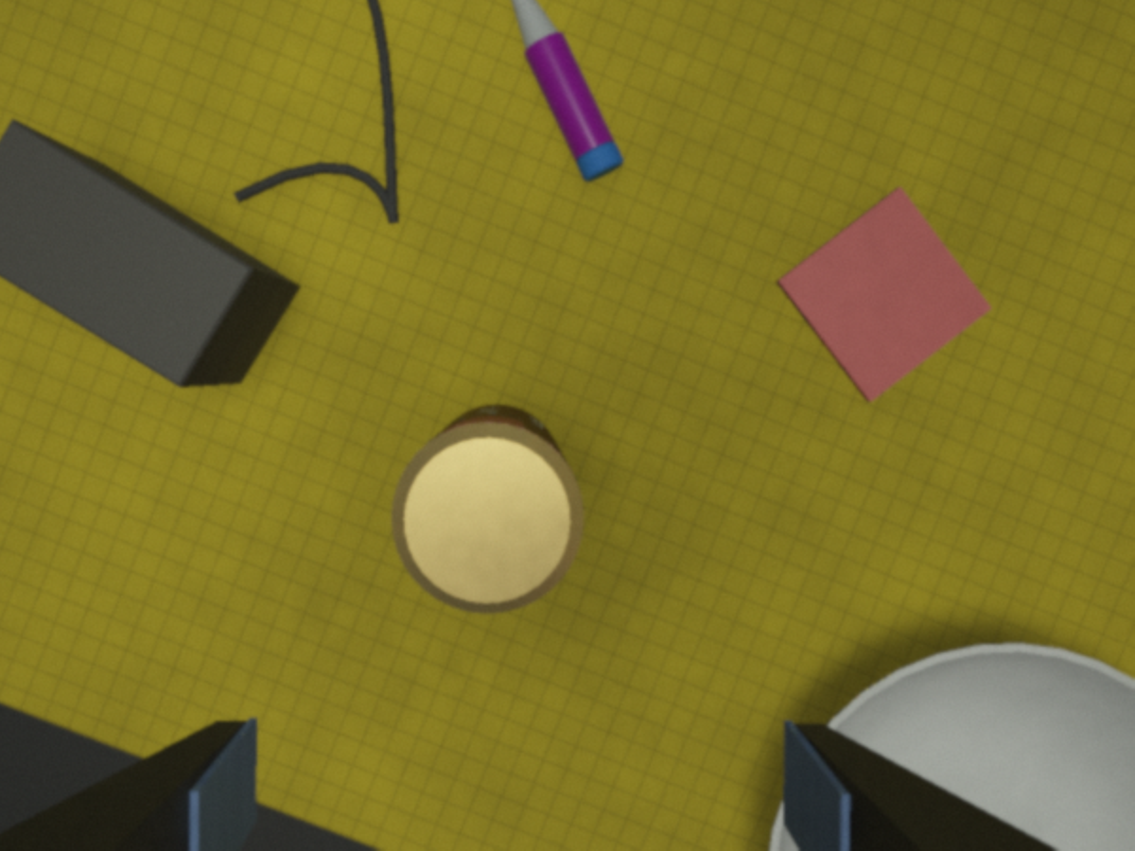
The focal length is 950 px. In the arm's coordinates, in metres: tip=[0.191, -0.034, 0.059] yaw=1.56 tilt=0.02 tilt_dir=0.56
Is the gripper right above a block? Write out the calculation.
Block: at (118, 261)
Going straight down, the gripper lands at: (518, 598)
Gap right in the picture ≈ -0.132 m
Gap up in the picture ≈ 0.098 m
Picture right, in the arm's axes = (cos(yaw), sin(yaw)) = (cos(1.56), sin(1.56)) = (0.011, 1.000)
Picture up, in the arm's axes = (-sin(yaw), cos(yaw)) = (-1.000, 0.011)
Move = gap right × picture right + gap up × picture up = -0.132 × (0.011, 1.000) + 0.098 × (-1.000, 0.011) = (-0.099, -0.131) m
New position = tip + move = (0.191, -0.034) + (-0.099, -0.131) = (0.092, -0.165) m
Length of the move = √((-0.099)² + (-0.131)²) = 0.164 m
Lined up (within 0.02 m)? 0.164 ≥ 0.02, so no
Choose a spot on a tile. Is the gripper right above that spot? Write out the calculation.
Tile: at (884, 294)
Going straight down, the gripper lands at: (518, 598)
Gap right in the picture ≈ 0.150 m
Gap up in the picture ≈ 0.093 m
Picture right, in the arm's axes = (cos(yaw), sin(yaw)) = (cos(1.56), sin(1.56)) = (0.011, 1.000)
Picture up, in the arm's axes = (-sin(yaw), cos(yaw)) = (-1.000, 0.011)
Move = gap right × picture right + gap up × picture up = 0.150 × (0.011, 1.000) + 0.093 × (-1.000, 0.011) = (-0.091, 0.151) m
New position = tip + move = (0.191, -0.034) + (-0.091, 0.151) = (0.100, 0.117) m
Length of the move = √((-0.091)² + 0.151²) = 0.176 m
Lined up (within 0.02 m)? 0.176 ≥ 0.02, so no
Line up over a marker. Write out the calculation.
Marker: at (562, 84)
Going straight down, the gripper lands at: (518, 598)
Gap right in the picture ≈ 0.017 m
Gap up in the picture ≈ 0.173 m
Picture right, in the arm's axes = (cos(yaw), sin(yaw)) = (cos(1.56), sin(1.56)) = (0.011, 1.000)
Picture up, in the arm's axes = (-sin(yaw), cos(yaw)) = (-1.000, 0.011)
Move = gap right × picture right + gap up × picture up = 0.017 × (0.011, 1.000) + 0.173 × (-1.000, 0.011) = (-0.173, 0.019) m
New position = tip + move = (0.191, -0.034) + (-0.173, 0.019) = (0.018, -0.015) m
Length of the move = √((-0.173)² + 0.019²) = 0.174 m
Already lined up (within 0.02 m)? 0.174 ≥ 0.02, so no
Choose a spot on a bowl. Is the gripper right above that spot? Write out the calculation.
Bowl: at (1011, 740)
Going straight down, the gripper lands at: (518, 598)
Gap right in the picture ≈ 0.206 m
Gap up in the picture ≈ -0.091 m
Picture right, in the arm's axes = (cos(yaw), sin(yaw)) = (cos(1.56), sin(1.56)) = (0.011, 1.000)
Picture up, in the arm's axes = (-sin(yaw), cos(yaw)) = (-1.000, 0.011)
Move = gap right × picture right + gap up × picture up = 0.206 × (0.011, 1.000) + (-0.091) × (-1.000, 0.011) = (0.093, 0.205) m
New position = tip + move = (0.191, -0.034) + (0.093, 0.205) = (0.284, 0.171) m
Length of the move = √(0.093² + 0.205²) = 0.225 m
Lined up (within 0.02 m)? 0.225 ≥ 0.02, so no
